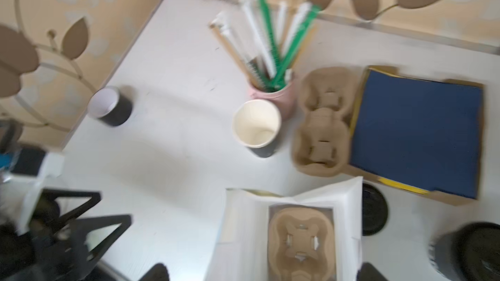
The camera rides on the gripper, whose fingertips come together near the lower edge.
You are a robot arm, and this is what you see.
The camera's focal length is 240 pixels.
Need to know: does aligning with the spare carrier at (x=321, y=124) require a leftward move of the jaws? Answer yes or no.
No.
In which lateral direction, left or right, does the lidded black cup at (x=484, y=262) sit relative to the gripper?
right
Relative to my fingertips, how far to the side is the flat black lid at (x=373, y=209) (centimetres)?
right by 20.2
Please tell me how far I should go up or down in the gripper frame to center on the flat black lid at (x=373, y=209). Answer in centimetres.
down by 20.3
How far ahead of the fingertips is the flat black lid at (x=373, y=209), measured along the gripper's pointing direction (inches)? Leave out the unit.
10.4
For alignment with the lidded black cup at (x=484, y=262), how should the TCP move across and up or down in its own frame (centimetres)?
right by 27.2 and down by 16.4
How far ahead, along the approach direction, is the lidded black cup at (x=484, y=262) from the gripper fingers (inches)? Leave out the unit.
5.1
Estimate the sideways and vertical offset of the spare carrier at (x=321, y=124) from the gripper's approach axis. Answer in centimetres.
right by 11.5 and down by 8.6
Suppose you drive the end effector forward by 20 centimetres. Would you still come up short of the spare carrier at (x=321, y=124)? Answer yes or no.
Yes.
